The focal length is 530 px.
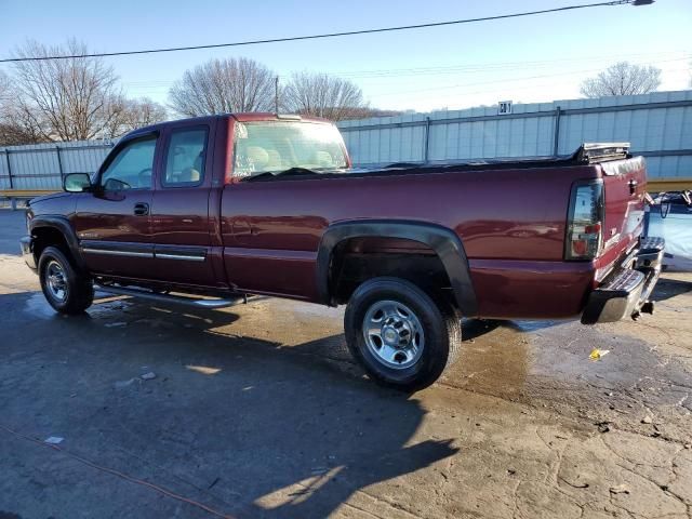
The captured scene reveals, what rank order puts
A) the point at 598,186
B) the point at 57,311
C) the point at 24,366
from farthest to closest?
the point at 57,311 → the point at 24,366 → the point at 598,186

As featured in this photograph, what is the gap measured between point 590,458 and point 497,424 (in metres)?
0.59

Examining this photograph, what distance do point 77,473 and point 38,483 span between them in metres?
0.19

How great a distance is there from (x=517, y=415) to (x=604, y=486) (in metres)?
0.82

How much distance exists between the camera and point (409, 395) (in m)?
3.83

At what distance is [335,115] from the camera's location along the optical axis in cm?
5981

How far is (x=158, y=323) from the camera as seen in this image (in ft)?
19.3

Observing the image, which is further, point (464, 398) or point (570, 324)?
point (570, 324)

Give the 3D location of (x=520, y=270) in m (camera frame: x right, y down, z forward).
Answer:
(1.06, 0.07, 3.20)

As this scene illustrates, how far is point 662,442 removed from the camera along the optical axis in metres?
3.07

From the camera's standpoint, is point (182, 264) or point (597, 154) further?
point (182, 264)

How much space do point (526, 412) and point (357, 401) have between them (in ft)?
3.74

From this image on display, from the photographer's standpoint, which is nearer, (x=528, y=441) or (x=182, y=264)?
(x=528, y=441)

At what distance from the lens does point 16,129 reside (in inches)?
1747

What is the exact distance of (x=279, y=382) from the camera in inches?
163

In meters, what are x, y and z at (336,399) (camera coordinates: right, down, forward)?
(-0.07, 1.00, 3.79)

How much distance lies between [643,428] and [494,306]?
1.15 metres

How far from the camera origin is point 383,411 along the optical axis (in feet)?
11.8

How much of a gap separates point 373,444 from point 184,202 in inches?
108

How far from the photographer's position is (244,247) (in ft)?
14.5

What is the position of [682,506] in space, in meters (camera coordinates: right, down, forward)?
(1.60, 1.17, 2.51)

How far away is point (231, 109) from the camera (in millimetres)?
53219

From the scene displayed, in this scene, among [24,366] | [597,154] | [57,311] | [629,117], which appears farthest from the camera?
[629,117]
